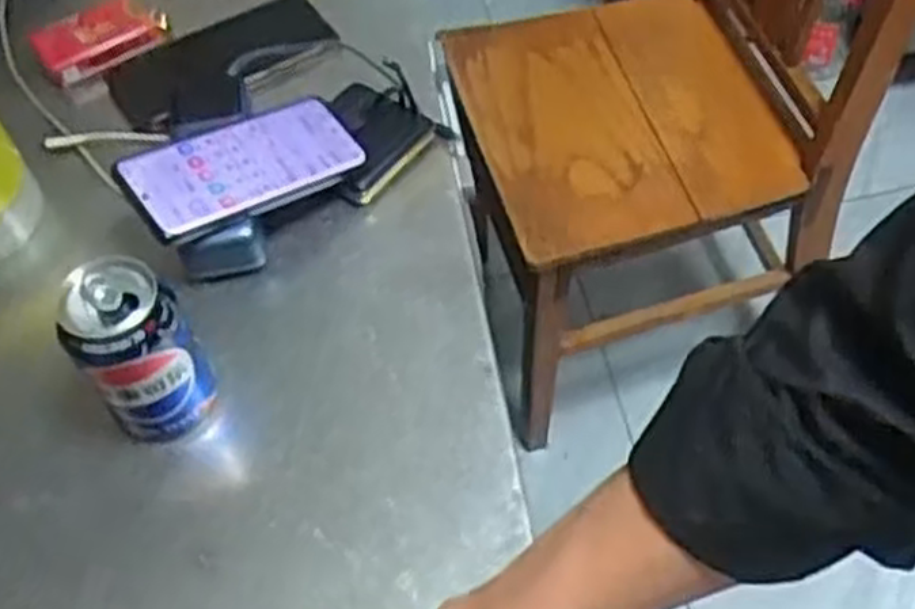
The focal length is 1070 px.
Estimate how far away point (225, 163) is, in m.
0.734
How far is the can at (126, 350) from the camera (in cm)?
63.6
